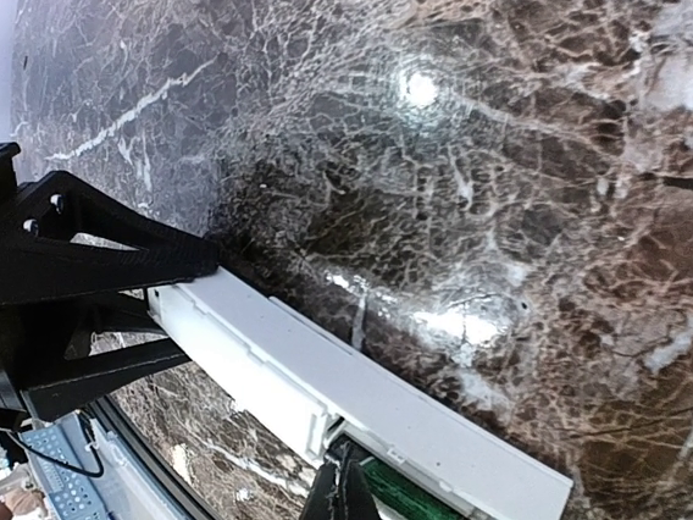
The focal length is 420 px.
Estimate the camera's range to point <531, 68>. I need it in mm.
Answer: 73
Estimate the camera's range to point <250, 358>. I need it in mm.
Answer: 109
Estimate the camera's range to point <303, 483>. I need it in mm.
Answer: 149
